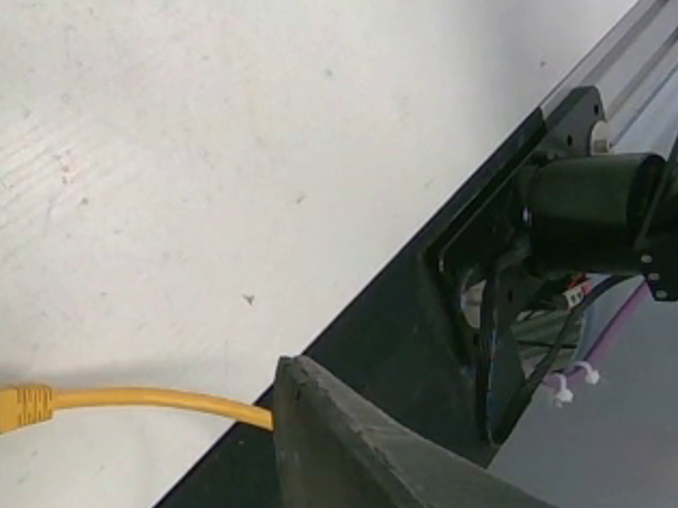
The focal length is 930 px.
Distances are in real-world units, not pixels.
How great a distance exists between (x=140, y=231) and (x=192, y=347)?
5.0 centimetres

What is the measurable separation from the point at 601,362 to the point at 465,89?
22.0 centimetres

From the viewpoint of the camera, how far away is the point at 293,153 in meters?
0.393

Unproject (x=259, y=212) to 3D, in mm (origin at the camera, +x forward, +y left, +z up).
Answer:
(376, 33, 17)

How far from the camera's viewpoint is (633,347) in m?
0.668

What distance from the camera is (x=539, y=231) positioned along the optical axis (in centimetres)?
51.9

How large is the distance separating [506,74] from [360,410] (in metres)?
0.438

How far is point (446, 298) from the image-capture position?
480 millimetres

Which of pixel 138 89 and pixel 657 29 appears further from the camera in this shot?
pixel 657 29

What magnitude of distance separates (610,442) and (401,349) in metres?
0.242

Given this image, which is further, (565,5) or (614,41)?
(614,41)

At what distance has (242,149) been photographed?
0.368m

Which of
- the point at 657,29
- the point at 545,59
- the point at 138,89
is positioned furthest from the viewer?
the point at 657,29

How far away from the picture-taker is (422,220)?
1.545 feet

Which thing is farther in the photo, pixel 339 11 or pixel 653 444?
pixel 653 444

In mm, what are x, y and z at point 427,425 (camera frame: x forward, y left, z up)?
(470, -40, -82)

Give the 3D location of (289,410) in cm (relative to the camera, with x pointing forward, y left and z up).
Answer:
(13.6, 0.7, -2.2)

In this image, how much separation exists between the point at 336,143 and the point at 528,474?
24.3cm

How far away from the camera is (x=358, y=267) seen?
0.430 meters

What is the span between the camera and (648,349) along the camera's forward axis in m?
0.686

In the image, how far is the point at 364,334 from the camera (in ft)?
1.422

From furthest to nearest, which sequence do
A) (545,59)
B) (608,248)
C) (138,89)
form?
(545,59) → (608,248) → (138,89)

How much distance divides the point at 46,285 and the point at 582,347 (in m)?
0.391
